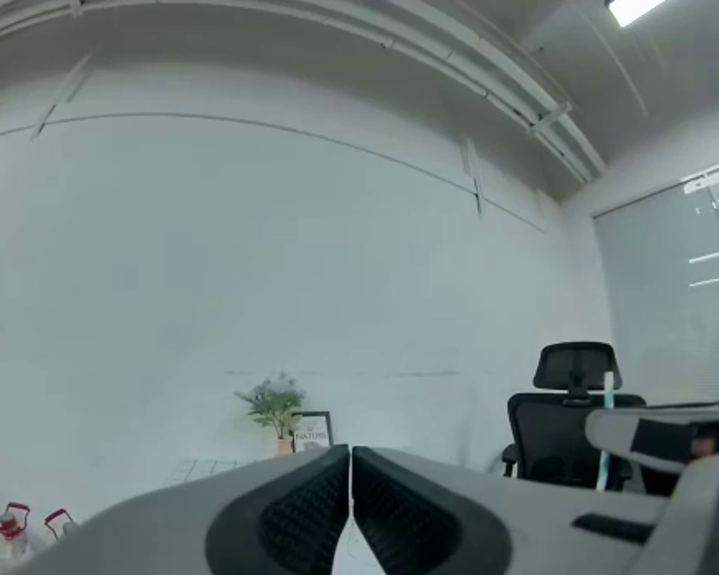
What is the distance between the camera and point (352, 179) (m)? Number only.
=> 1.21
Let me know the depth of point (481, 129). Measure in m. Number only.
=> 2.02
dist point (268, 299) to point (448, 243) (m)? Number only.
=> 1.00
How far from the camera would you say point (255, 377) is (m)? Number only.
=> 0.80
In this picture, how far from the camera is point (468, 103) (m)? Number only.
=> 2.08
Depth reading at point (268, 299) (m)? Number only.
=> 0.90
